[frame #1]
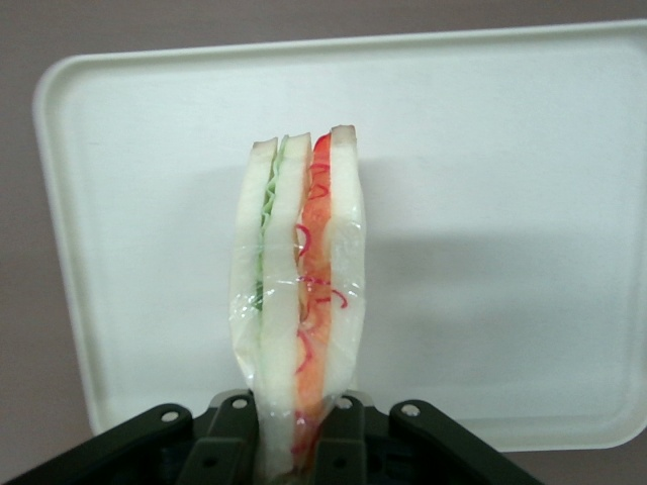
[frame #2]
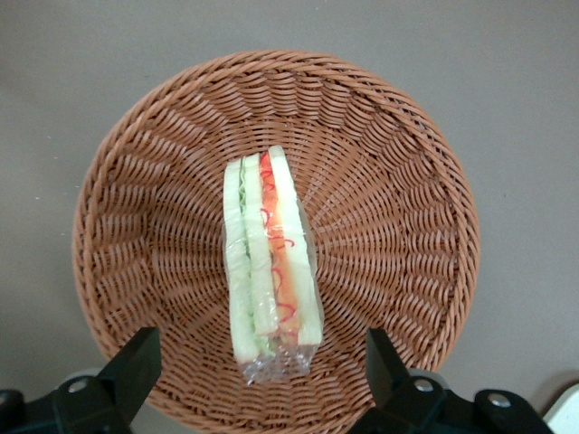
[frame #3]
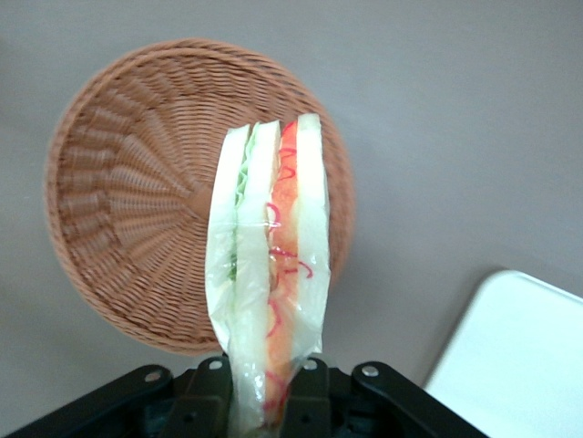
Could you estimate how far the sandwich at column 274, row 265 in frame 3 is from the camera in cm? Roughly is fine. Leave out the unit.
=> 13
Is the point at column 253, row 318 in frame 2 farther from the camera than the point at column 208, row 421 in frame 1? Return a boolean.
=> True
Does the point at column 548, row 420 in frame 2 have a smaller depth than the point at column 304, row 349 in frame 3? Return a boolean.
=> False
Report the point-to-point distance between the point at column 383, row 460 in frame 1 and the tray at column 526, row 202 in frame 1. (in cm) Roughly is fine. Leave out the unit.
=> 20
